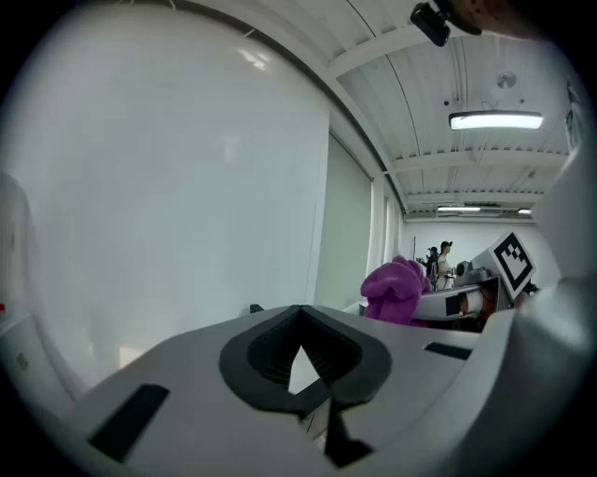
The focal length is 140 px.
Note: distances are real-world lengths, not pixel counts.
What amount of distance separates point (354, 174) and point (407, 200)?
2.75 meters

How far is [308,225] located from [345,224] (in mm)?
942

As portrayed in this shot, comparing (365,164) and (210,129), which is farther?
(365,164)

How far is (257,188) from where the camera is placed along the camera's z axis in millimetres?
668

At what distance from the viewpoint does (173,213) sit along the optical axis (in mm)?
420

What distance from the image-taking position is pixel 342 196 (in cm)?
164.8

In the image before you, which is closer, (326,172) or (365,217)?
(326,172)

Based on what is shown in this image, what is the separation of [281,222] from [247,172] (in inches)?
12.26

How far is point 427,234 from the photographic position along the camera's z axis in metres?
3.49

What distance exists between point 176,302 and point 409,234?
5246mm

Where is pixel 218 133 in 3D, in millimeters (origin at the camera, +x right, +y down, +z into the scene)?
(-368, -480, 504)

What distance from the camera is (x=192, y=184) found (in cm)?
46.2

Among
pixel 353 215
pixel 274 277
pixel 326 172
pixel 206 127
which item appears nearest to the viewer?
pixel 206 127

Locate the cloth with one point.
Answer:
(395, 291)

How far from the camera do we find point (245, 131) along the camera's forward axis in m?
0.59

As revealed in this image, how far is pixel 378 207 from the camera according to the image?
7.611 feet

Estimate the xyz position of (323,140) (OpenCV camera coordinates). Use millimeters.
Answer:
(199, -815, 1020)

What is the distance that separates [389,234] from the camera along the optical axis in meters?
2.88
